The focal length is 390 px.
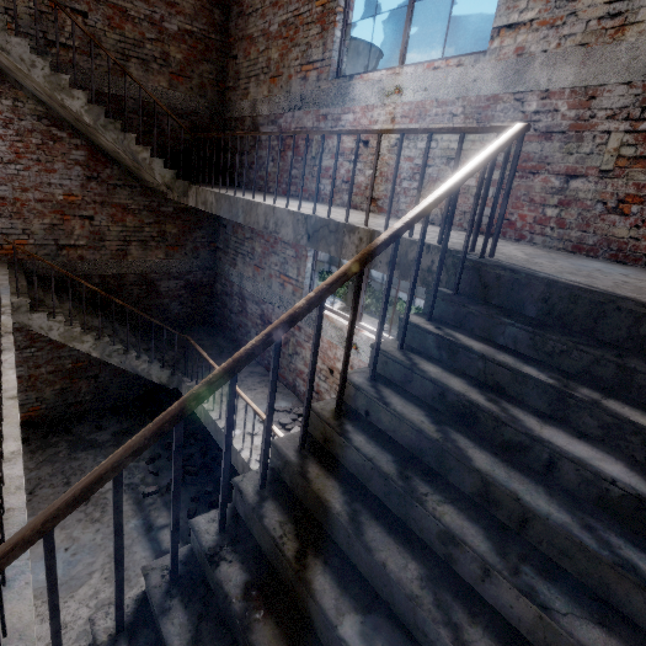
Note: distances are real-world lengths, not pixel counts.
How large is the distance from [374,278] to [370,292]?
1389 millimetres

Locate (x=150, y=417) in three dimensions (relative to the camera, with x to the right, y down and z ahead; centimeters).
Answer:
(-389, 210, 906)

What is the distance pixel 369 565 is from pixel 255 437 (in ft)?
15.7

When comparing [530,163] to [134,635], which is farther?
[530,163]

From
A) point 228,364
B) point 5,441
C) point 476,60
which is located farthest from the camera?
point 476,60

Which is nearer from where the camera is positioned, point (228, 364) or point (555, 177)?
point (228, 364)

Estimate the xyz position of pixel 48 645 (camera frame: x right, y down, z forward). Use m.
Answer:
(-3.24, 3.78, 4.92)

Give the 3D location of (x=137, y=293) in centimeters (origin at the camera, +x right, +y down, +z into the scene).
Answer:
(-414, -69, 874)

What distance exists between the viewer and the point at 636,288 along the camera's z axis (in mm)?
2090

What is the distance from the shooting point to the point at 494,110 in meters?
3.86

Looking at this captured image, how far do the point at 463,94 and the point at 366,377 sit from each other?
142 inches

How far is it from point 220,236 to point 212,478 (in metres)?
5.22

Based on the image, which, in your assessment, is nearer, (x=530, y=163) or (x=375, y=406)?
(x=375, y=406)

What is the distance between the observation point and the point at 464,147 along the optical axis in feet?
13.7

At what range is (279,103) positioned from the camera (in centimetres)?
675

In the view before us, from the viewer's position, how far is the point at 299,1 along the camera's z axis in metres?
6.01

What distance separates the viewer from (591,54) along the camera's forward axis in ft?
10.4

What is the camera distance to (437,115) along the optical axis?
4.36m

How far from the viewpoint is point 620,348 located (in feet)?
5.84

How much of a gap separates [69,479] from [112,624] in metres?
6.80

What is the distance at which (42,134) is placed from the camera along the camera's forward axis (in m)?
6.74

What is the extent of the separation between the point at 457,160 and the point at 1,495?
3.51m

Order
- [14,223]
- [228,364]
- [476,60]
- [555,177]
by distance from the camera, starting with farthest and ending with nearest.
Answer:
[14,223] → [476,60] → [555,177] → [228,364]
